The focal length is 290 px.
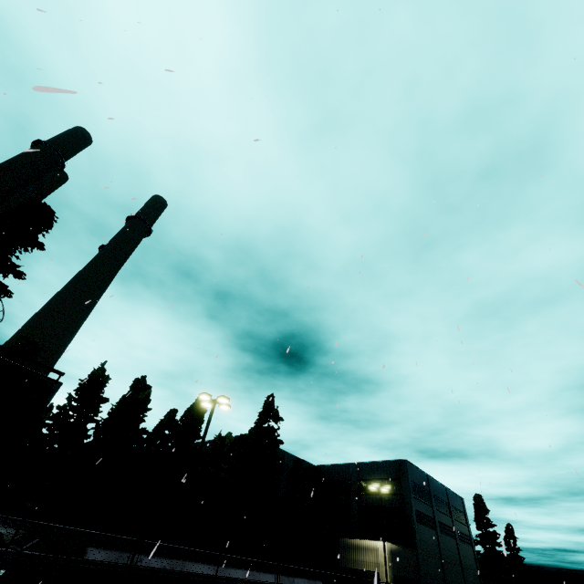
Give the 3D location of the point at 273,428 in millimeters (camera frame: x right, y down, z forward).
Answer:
(-1778, 12964, 27750)

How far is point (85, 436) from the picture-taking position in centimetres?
3278

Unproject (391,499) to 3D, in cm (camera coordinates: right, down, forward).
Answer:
(1359, 2850, 4009)

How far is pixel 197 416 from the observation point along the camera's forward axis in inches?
1315

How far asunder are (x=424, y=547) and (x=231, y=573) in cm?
4027

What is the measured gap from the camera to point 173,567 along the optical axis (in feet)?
28.6

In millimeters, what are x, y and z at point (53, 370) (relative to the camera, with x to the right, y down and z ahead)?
(-6921, 2263, 8469)

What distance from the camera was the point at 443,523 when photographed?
44188 millimetres

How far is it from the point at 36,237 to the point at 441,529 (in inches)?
2323

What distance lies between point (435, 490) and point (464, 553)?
407 inches

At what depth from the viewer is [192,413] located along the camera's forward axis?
112 ft

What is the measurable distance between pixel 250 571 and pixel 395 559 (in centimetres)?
3080

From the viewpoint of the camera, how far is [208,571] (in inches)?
368

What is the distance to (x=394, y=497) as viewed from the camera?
39.9 meters

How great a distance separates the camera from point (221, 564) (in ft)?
32.4

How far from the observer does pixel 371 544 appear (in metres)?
31.7
